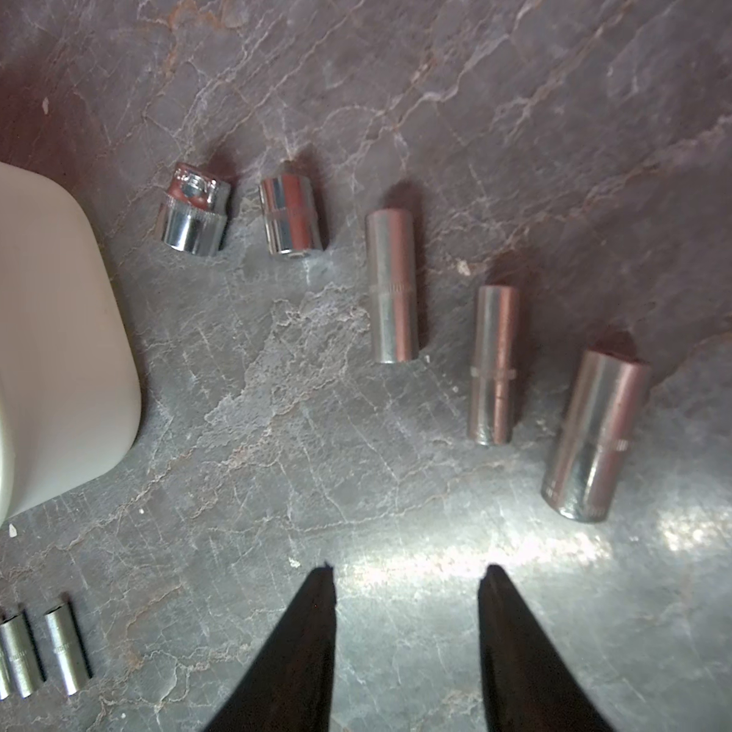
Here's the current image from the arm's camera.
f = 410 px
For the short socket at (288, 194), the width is 1.9 cm.
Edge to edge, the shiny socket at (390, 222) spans 1.6 cm.
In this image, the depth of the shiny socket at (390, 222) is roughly 13.6 cm.
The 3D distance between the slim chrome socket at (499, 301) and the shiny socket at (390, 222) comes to 4.4 cm.
